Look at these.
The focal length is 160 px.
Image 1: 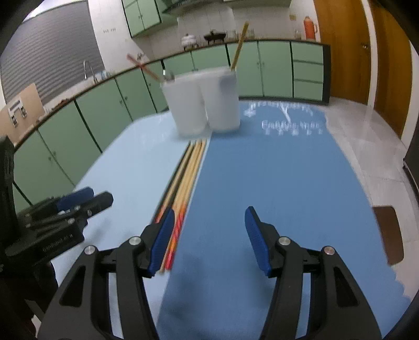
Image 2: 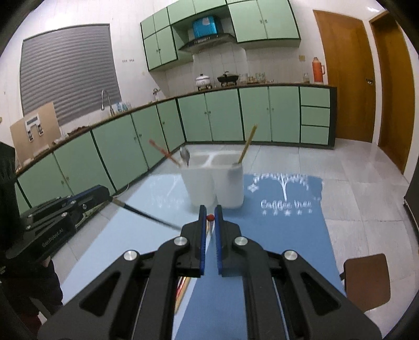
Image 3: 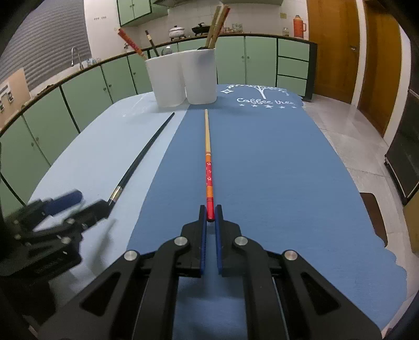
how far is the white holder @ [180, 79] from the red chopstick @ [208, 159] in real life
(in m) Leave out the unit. 0.229
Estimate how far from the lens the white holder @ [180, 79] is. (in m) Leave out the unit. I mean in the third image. 0.300
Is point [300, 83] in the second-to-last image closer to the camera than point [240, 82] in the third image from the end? Yep.
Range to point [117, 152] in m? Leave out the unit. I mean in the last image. 0.235
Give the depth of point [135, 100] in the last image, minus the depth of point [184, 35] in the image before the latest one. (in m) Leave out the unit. -1.468
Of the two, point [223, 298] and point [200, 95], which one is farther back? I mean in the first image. point [200, 95]
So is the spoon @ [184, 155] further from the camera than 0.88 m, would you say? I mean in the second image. Nope.
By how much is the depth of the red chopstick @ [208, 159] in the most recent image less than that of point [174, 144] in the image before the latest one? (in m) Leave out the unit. 2.063
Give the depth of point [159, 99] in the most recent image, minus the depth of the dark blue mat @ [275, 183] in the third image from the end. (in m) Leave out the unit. 0.133
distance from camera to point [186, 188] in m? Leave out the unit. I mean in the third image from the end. 0.221
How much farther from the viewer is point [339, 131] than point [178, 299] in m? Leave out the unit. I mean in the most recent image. 1.027
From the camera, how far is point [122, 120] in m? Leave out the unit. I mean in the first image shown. 1.435
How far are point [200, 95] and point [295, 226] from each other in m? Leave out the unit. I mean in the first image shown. 0.269
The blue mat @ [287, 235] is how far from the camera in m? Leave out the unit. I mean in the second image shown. 0.285
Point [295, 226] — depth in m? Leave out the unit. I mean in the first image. 0.151
